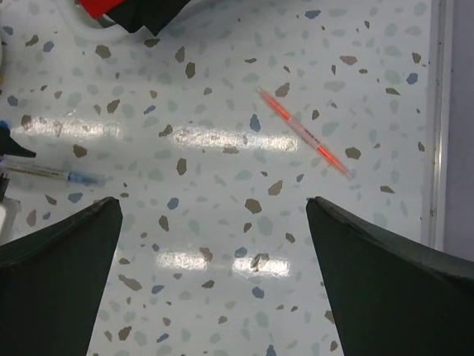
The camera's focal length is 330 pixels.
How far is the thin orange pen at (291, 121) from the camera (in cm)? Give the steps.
True size: about 15.6 cm
Opposite edges: (257, 89), (351, 178)
Size in pixels = sqrt((351 - 257)^2 + (178 - 89)^2) = 129 px
Depth = focal length * true size / size in pixels = 330 * 15.6 / 129 = 39.9 cm
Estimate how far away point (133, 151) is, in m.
0.399
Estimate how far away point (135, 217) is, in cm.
39.5
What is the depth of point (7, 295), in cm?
7.0
